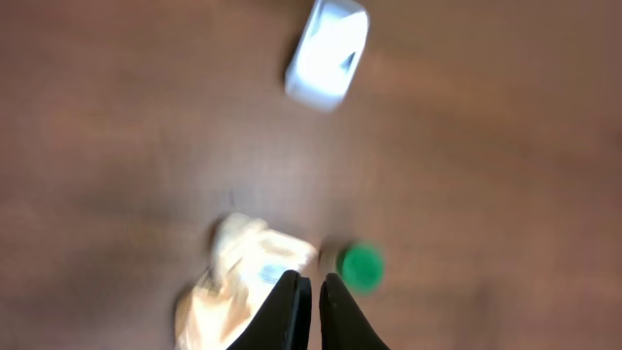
Determine the distance from the spot at column 537, row 302 to the spot at column 418, row 257. Answer in mm. About 321 mm
Report the depth value at the spot at column 155, row 319. Answer in mm. About 406 mm
Not the pixel distance, the real one: how far is the spot at column 310, row 121 from the spot at column 155, row 319 (mm)? About 351 mm
is the spot at column 369, row 189 more distant from the lens than the spot at column 583, row 242
(yes/no) No
